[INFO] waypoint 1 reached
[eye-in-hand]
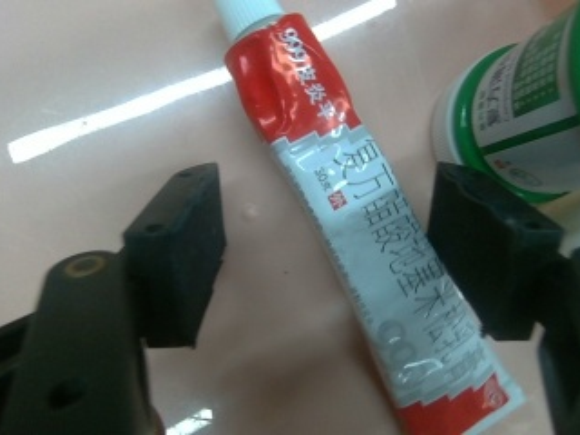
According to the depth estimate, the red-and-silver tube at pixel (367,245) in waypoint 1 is 3.6 in from the camera.
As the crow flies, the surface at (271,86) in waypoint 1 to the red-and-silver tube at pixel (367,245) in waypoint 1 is 1.7 in.
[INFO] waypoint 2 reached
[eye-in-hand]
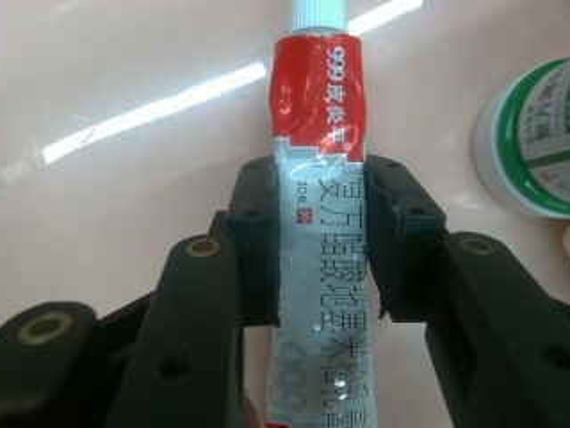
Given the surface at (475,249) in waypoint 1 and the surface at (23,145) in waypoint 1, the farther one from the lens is the surface at (23,145) in waypoint 1.
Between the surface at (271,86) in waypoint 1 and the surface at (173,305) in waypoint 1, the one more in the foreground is the surface at (173,305) in waypoint 1.
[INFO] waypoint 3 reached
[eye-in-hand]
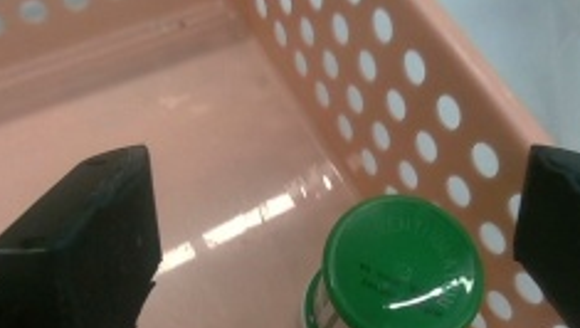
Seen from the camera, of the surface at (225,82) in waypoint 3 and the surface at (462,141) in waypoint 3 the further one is the surface at (225,82) in waypoint 3.
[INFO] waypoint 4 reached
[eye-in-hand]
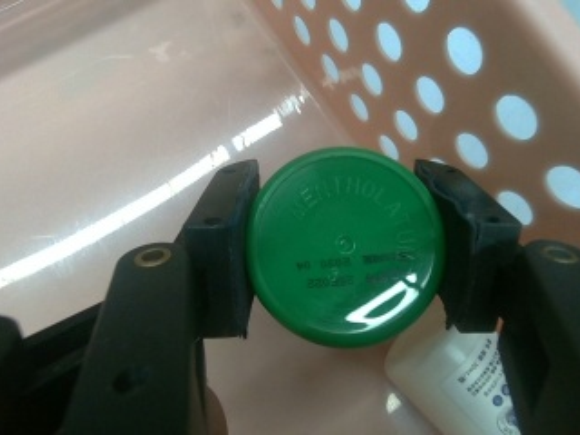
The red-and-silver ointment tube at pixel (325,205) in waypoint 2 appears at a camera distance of 3.6 in.
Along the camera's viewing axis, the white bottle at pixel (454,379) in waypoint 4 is 3.7 in out.
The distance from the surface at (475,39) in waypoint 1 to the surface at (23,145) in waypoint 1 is 4.9 in.
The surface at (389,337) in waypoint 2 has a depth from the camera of 4.3 in.
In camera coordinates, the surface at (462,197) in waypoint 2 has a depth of 4.3 in.
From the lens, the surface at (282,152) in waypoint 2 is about 3.6 in away.
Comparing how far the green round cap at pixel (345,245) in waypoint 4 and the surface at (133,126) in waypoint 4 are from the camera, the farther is the surface at (133,126) in waypoint 4.
